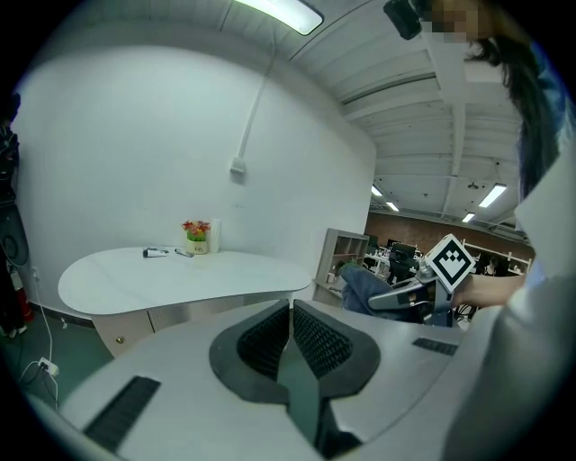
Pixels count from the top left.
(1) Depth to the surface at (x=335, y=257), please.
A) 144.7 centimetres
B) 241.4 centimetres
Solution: A
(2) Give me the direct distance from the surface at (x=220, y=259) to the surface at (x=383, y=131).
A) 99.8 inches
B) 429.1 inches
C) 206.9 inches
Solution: A
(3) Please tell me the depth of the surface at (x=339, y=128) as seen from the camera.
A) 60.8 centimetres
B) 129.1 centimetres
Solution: B
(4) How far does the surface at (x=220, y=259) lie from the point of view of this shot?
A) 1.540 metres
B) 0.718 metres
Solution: B
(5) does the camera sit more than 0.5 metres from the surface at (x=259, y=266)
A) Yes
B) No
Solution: A
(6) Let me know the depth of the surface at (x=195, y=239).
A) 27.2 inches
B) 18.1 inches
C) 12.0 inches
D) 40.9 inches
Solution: A
